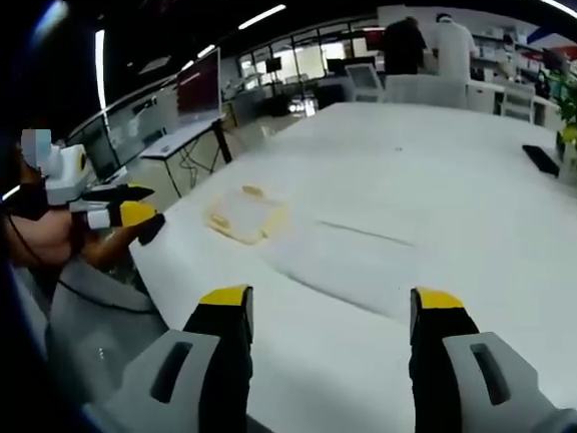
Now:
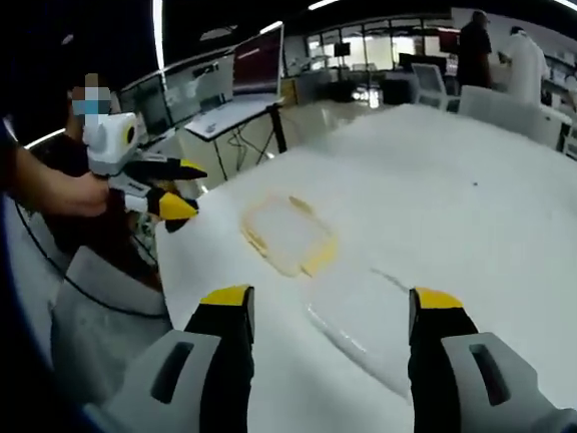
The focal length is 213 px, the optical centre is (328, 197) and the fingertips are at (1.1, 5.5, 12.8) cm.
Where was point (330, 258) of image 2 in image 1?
[284, 223]
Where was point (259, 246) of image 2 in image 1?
[224, 228]
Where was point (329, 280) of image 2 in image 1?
[285, 237]
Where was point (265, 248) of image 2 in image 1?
[229, 228]
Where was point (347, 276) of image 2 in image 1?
[300, 231]
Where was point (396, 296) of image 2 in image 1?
[346, 236]
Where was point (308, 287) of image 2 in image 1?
[268, 247]
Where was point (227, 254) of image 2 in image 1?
[197, 244]
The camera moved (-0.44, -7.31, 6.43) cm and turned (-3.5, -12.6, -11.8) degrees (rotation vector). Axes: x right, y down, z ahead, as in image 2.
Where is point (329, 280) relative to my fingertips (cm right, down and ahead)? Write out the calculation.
Same point in image 1: (285, 237)
Lens distortion: small
Corrected for the turn = (285, 237) rotated by (3.5, 12.6, 11.8) degrees = (327, 218)
Shift in y = 218 - 280 = -62 px
Pixels from centre = 218 - 197 = 21 px
Depth = (focal length × move down - pixels from centre × move ahead) / shift = (213 × (-7.31) - 21 × 6.43) / (-62) = (-1557.03 - 135.03) / (-62) = -1692.06 / (-62) = 27.3 cm
Right of the camera ≈ 0.0 cm
Down from the camera ≈ 11.3 cm
From the fingertips = (right, down, depth) - fingertips = (0.0, 11.3, 27.3) - (1.1, 5.5, 12.8) = (-1.1, 5.8, 14.5) cm
If I closed now, would that point be between the fingertips? no
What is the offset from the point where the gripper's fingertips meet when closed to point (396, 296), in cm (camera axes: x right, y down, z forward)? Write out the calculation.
Same point in image 1: (346, 236)
Lens distortion: too large to triangulate
Estimated depth ≈ 23.2 cm
Right of the camera ≈ 8.3 cm
Down from the camera ≈ 12.2 cm
From the fingertips = (right, down, depth) - fingertips = (8.3, 12.2, 23.2) - (1.1, 5.5, 12.8) = (7.2, 6.7, 10.4) cm
If I closed now, would that point be between the fingertips? no
